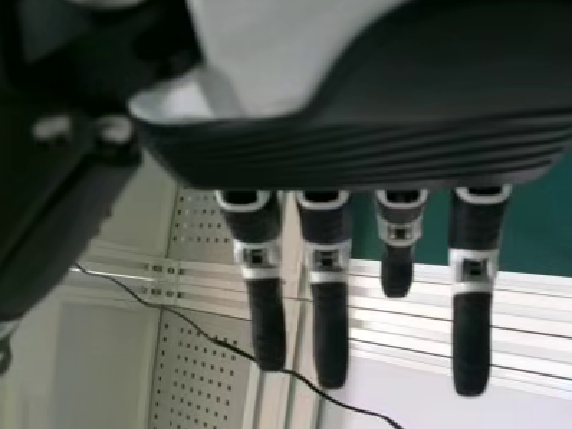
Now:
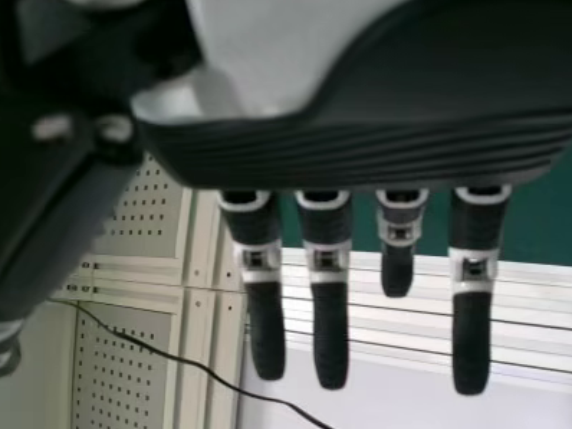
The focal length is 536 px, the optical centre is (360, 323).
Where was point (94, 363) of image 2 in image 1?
[175, 366]
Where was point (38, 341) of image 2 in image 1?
[118, 344]
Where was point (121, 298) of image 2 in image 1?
[204, 304]
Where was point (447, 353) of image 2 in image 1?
[533, 371]
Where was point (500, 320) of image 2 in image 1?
out of view
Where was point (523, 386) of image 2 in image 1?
out of view
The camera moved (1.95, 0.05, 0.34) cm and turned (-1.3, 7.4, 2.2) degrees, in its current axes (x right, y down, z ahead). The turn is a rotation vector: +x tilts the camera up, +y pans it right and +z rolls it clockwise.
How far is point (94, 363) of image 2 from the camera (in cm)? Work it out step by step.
Same point in image 1: (175, 366)
Lens distortion: too large to triangulate
Estimated depth ≈ 82.4 cm
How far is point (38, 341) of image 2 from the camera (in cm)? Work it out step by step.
Same point in image 1: (118, 344)
Lens distortion: too large to triangulate
Estimated depth ≈ 79.1 cm
